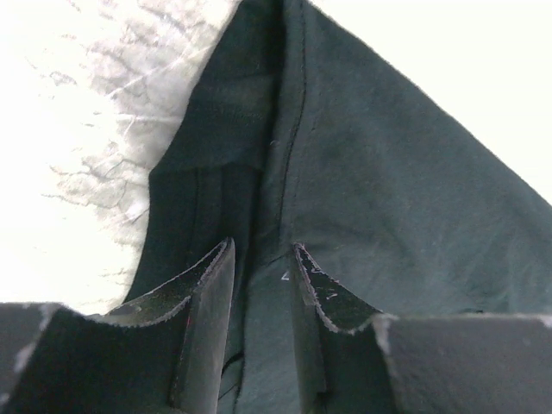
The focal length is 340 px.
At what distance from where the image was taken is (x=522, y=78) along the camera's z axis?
0.18 m

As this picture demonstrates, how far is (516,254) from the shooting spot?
0.855 feet

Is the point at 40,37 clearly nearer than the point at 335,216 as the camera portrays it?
Yes

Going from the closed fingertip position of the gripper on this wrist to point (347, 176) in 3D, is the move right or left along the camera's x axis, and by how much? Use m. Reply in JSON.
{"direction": "right", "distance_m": 0.039}

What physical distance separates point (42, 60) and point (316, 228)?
12.3 centimetres

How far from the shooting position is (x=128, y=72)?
0.354ft

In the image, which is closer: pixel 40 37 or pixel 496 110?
pixel 40 37

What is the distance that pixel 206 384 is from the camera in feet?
0.29

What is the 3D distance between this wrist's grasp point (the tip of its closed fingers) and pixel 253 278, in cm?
2.1

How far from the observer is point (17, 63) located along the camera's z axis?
0.10 m

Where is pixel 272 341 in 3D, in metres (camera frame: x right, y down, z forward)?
(-0.002, 0.076, 0.193)

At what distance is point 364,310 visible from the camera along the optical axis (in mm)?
78

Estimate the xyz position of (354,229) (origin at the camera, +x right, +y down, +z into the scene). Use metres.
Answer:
(0.041, 0.011, 0.173)

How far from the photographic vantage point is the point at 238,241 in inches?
5.94

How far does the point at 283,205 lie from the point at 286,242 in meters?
0.02

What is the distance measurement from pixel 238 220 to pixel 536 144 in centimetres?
20.3

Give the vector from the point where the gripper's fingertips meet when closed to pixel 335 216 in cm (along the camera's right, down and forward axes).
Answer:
(3.6, -1.4, 1.7)

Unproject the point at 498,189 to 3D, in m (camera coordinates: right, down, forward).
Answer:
(0.141, -0.013, 0.212)

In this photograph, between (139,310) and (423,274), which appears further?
(423,274)

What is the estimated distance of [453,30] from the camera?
149 mm

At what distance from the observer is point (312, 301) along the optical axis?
8.3 cm

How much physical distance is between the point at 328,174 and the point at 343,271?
0.204 feet

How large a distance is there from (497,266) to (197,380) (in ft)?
0.85

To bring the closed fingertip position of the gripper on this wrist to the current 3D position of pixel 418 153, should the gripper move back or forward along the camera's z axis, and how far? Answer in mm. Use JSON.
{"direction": "forward", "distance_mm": 24}

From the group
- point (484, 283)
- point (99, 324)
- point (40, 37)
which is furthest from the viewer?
point (484, 283)

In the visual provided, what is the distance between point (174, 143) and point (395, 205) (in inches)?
4.58

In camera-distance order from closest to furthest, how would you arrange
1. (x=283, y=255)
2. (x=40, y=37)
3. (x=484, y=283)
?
(x=40, y=37), (x=283, y=255), (x=484, y=283)
